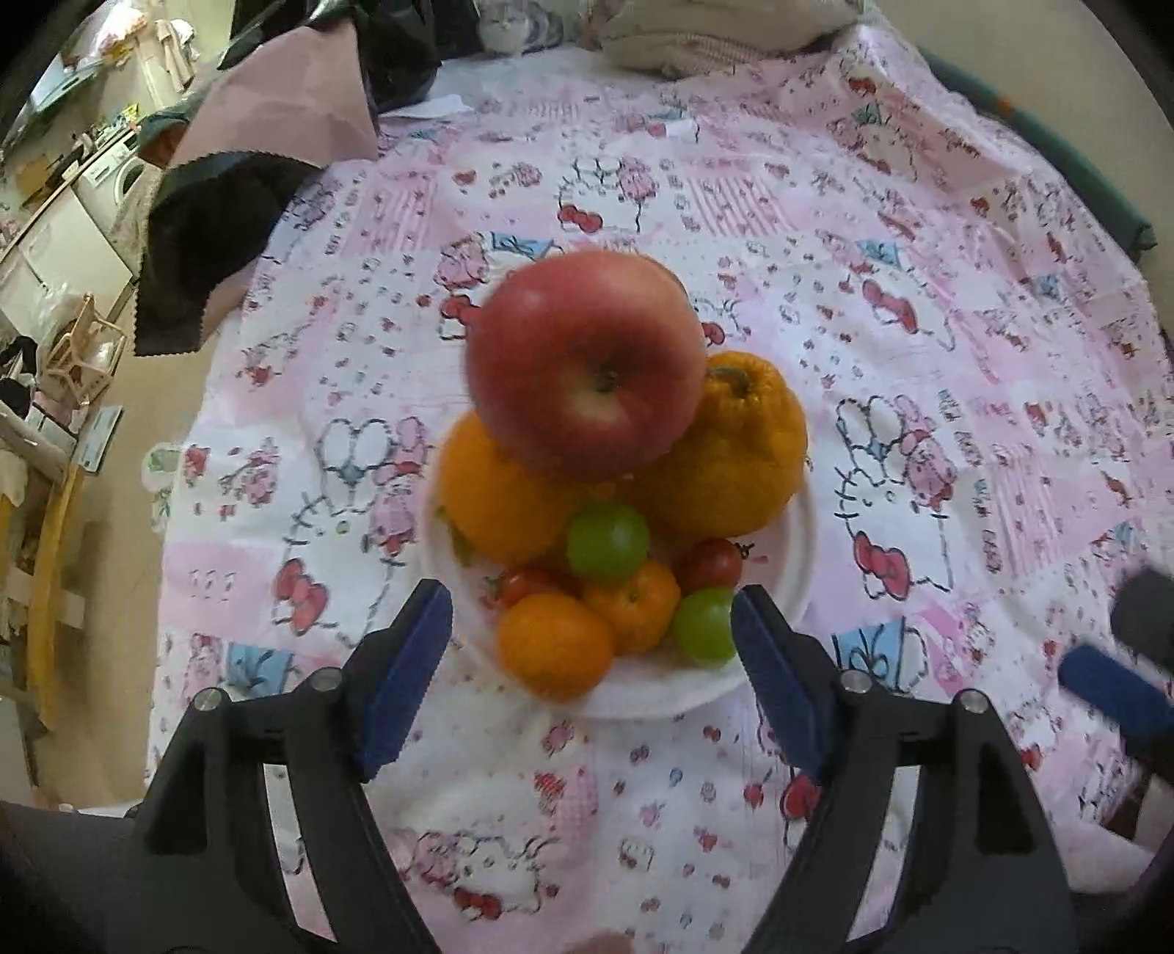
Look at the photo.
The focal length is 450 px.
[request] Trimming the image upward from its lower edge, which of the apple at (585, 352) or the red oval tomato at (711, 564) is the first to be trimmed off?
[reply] the red oval tomato
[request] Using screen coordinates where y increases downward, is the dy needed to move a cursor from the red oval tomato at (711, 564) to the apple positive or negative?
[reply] negative
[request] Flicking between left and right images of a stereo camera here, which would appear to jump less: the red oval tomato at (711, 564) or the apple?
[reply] the red oval tomato
